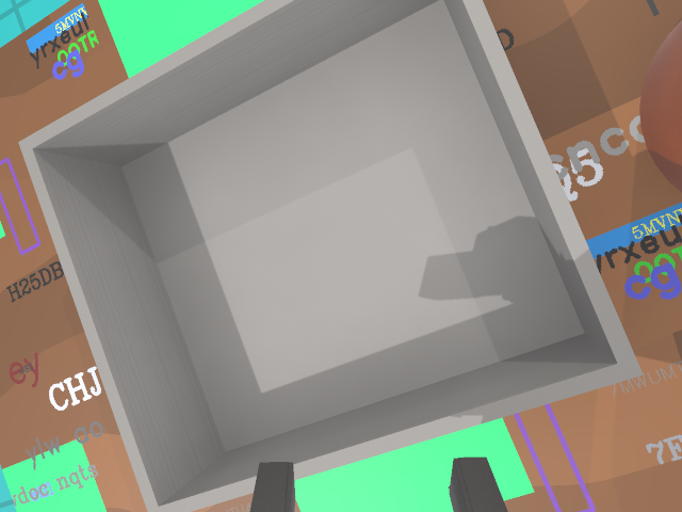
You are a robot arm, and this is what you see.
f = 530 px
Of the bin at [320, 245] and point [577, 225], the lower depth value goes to point [577, 225].
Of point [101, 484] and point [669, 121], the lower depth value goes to point [669, 121].
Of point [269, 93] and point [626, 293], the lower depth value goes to point [626, 293].
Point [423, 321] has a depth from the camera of 0.199 metres.
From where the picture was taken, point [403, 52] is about 0.198 metres away.
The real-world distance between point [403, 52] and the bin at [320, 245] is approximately 0.079 metres.
